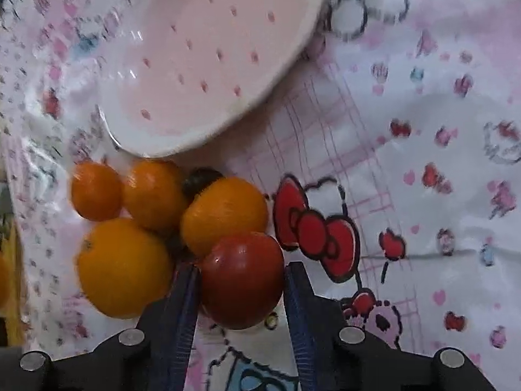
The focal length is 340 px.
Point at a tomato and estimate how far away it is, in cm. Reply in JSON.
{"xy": [244, 270], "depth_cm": 11.0}
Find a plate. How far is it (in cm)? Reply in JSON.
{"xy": [216, 28], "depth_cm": 22.8}
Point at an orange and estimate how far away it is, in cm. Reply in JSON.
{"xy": [122, 265], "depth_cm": 17.8}
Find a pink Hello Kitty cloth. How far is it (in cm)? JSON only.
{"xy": [481, 124], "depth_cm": 10.9}
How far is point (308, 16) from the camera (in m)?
0.154
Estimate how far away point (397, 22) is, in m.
0.139
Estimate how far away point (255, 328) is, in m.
0.157
